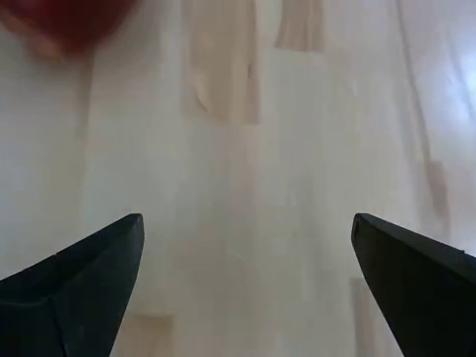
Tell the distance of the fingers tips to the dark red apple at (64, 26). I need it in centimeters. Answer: 14.4 centimeters
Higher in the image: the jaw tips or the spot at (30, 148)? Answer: the spot at (30, 148)
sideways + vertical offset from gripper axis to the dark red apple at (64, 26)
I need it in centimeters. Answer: 9.3 centimeters left / 7.0 centimeters up
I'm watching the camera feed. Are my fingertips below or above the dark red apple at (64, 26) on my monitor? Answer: below
